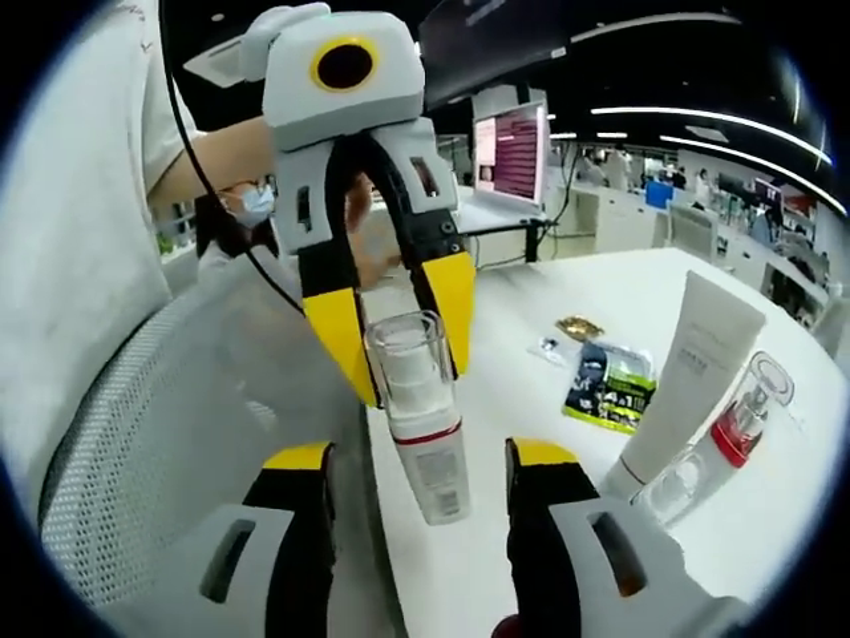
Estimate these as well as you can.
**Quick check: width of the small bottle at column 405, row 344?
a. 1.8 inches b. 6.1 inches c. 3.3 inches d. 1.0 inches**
d

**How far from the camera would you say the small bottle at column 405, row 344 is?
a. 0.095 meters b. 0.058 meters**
a

